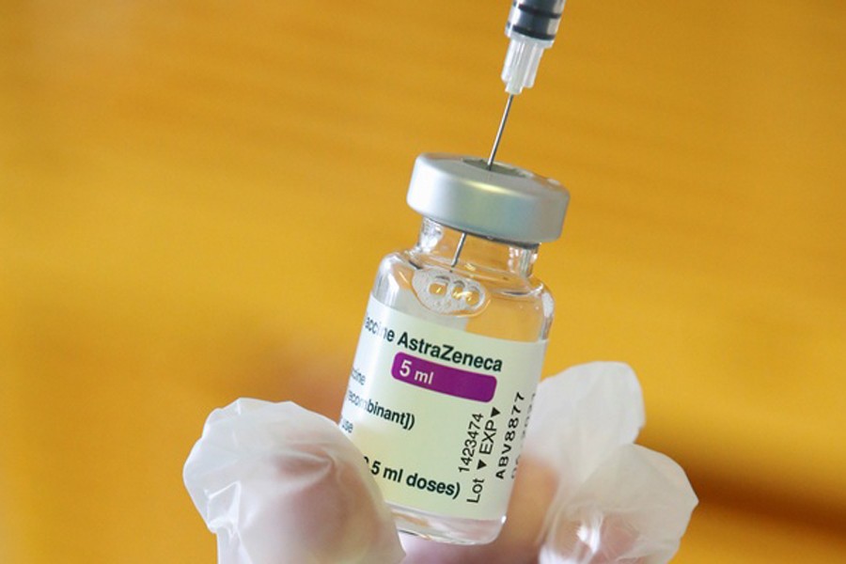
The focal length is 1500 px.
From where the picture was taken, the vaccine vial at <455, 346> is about 0.184 m away.
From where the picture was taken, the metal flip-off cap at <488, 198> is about 0.184 m away.
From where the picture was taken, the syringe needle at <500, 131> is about 0.196 m away.
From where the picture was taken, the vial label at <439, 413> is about 0.186 m away.
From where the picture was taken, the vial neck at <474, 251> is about 0.195 m away.
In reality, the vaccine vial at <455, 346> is 0.023 m wide.
